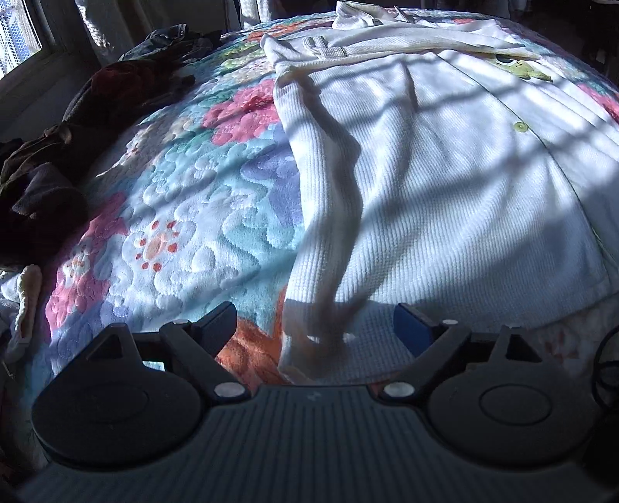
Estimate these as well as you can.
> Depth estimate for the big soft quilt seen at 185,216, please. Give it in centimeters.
Looks like 23.3 cm.
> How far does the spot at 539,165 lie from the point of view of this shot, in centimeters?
It's 19.4 cm away.
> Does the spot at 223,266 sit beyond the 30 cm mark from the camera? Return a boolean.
false
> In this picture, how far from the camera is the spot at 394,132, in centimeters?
The camera is 23.5 cm from the spot at 394,132.
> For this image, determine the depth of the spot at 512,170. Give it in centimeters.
20.0 cm, roughly.
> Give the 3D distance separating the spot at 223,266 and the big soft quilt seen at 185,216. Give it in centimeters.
~7.0 cm
